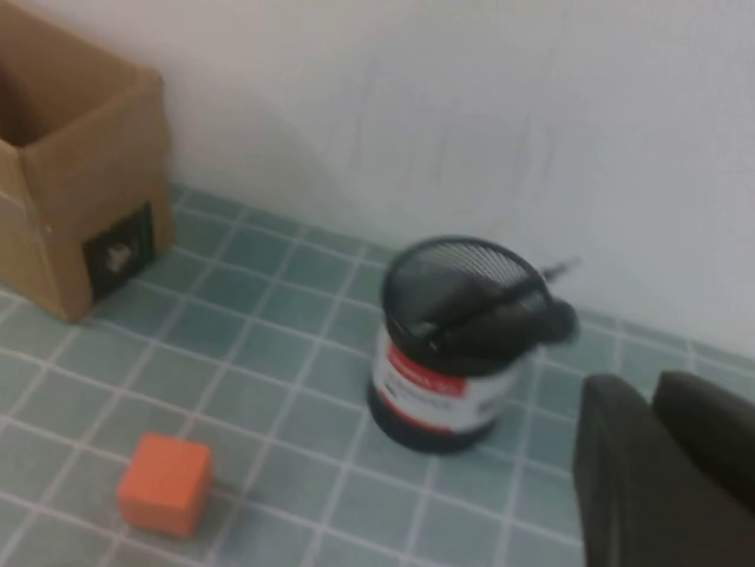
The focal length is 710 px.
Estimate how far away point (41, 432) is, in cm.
40.1
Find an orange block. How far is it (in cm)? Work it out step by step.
Pixel: (166, 482)
Opposite edges: (123, 475), (206, 493)
Span in pixels = √((206 − 123)² + (493 − 475)²) = 85 px
True span ≈ 4.3 cm
Distance from the camera = focal length × true span / span in pixels = 710 × 4.3 / 85 = 35.9 cm
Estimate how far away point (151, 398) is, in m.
0.427
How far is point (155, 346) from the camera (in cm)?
45.6
